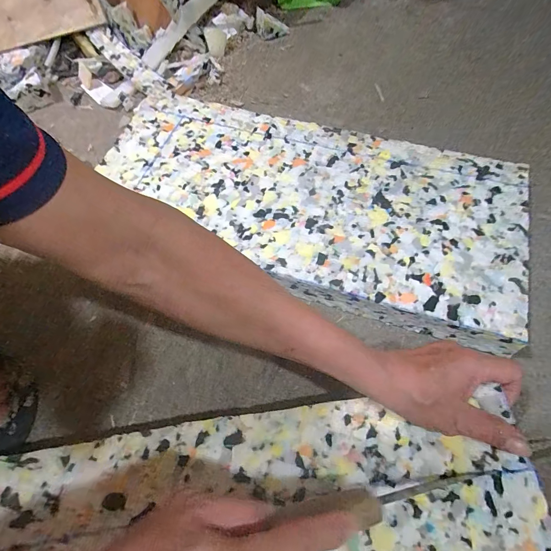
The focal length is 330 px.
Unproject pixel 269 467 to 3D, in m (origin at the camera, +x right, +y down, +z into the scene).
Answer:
(-0.005, 0.174, 0.302)

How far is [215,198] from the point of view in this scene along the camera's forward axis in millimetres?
453

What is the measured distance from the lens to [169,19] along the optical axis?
0.640m

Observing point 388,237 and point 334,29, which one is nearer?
point 388,237

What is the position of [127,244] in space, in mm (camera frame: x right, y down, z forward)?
(-100, -21, 225)

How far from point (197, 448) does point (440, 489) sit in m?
0.216

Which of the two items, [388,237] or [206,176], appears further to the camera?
[206,176]

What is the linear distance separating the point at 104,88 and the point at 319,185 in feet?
1.622

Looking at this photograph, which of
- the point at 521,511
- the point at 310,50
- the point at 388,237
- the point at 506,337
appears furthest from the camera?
the point at 310,50

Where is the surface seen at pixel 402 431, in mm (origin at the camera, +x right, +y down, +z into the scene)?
(115, 141, 302)

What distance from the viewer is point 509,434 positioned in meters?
0.271

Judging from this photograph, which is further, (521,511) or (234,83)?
(234,83)

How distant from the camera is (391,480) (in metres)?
0.289

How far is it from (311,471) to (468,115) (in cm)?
60.2

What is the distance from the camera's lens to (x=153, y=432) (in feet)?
1.048

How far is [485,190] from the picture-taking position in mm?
449

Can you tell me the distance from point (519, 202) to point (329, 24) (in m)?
0.597

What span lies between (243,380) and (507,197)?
415 mm

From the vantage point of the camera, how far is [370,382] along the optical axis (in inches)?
10.67

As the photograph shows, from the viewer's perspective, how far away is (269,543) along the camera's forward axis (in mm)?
191

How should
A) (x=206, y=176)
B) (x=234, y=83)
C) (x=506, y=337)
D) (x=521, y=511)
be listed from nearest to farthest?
(x=521, y=511), (x=506, y=337), (x=206, y=176), (x=234, y=83)

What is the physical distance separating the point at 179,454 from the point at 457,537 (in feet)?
0.801

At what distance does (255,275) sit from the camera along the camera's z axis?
26.4 centimetres
